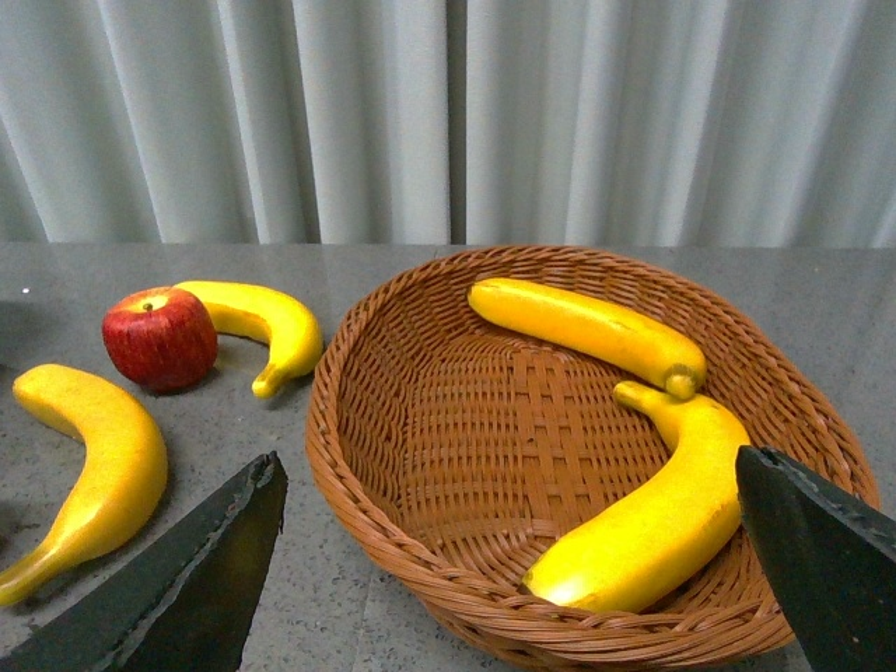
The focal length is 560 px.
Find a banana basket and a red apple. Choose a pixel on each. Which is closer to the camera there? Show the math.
Banana basket: pixel (465, 440), depth ≈ 33.1 cm
Red apple: pixel (160, 336), depth ≈ 36.7 cm
Compare the depths: 33.1 < 36.7
Closer: banana basket
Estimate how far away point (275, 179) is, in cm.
63.1
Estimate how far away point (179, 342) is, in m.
0.375
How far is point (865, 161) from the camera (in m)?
0.618
